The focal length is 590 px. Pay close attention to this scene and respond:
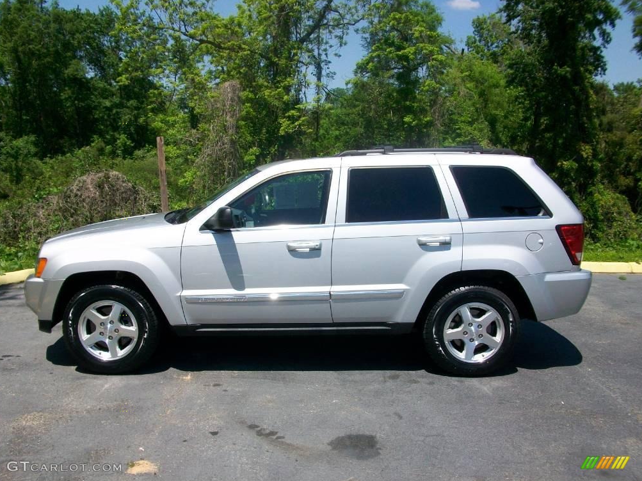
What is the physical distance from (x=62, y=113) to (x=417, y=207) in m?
39.3

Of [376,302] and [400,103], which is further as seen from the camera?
[400,103]

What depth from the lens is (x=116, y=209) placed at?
11193 millimetres

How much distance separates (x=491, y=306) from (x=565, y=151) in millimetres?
9464

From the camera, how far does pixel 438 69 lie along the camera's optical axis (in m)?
16.1

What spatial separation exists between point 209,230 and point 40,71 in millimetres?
38315

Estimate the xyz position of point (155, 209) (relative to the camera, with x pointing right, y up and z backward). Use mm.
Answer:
(-3315, 623, -11741)

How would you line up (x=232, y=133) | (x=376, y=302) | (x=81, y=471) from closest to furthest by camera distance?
(x=81, y=471) → (x=376, y=302) → (x=232, y=133)

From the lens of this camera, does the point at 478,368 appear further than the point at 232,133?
No

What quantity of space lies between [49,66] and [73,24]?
3278mm

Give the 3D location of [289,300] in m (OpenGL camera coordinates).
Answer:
(-0.26, -0.50, -4.92)

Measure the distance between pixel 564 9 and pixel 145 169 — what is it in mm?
10860

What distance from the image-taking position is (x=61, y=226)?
1073cm

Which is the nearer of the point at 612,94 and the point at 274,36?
the point at 274,36

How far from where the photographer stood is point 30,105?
126 ft

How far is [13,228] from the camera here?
1058 centimetres

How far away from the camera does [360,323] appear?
503 cm

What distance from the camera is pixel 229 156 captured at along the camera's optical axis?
44.4 ft

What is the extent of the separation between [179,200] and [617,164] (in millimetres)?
11753

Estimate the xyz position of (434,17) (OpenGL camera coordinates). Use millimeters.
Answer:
(3477, 6805, -17869)

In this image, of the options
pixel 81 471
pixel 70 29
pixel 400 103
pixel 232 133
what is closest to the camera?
pixel 81 471

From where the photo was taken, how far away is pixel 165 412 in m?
4.36

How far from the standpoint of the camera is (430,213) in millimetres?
5049
